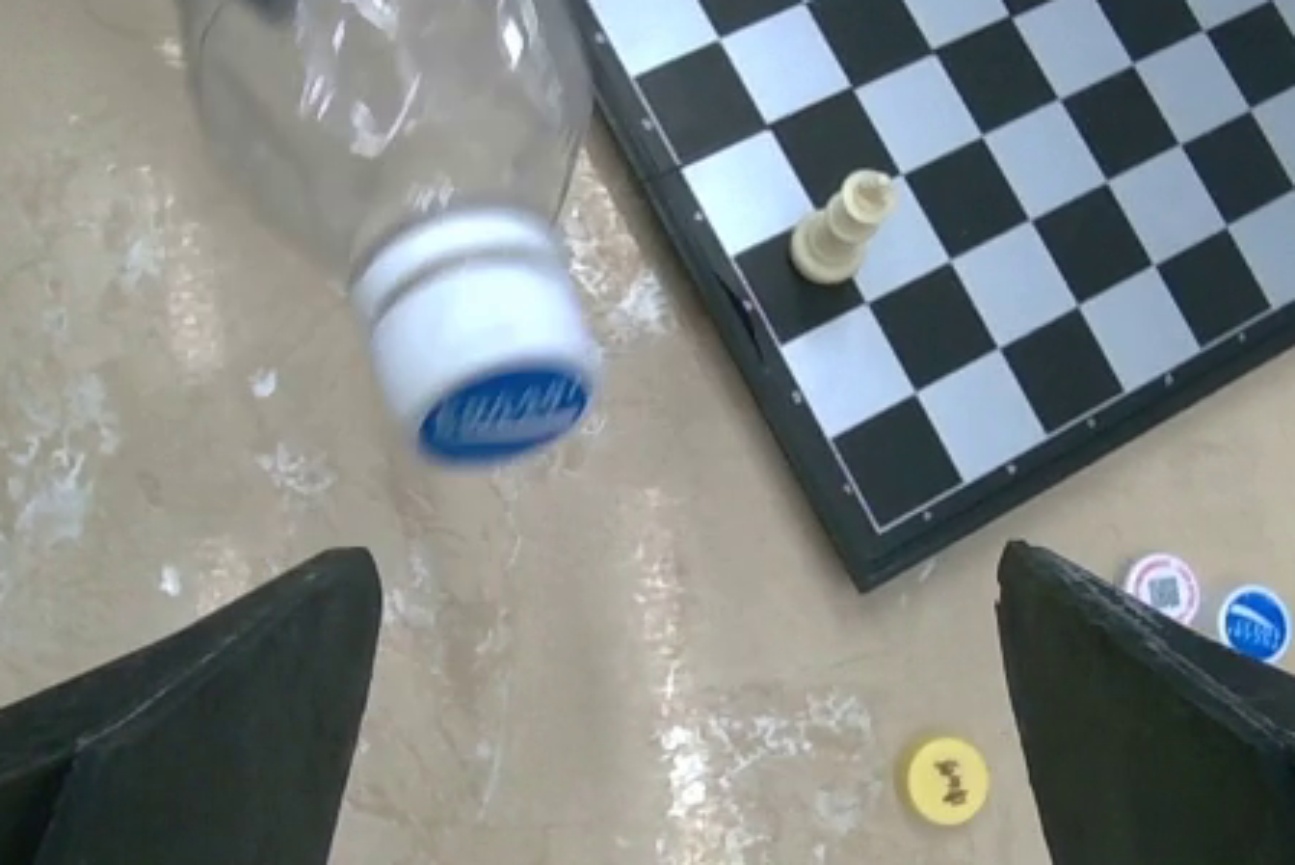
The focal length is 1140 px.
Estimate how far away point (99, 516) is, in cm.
36.4
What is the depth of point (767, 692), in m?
0.389
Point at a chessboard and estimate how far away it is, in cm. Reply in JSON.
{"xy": [1157, 117], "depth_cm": 42.7}
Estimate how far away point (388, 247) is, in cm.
15.1
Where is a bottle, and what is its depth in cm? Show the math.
Pixel: (388, 73)
Edges: (198, 115), (578, 41)
Span in the image = √((578 - 198)² + (115 - 41)²) = 387 px
Actual span ≈ 5.8 cm
Depth = focal length · actual span / span in the image = 1140 · 5.8 / 387 = 17.1 cm
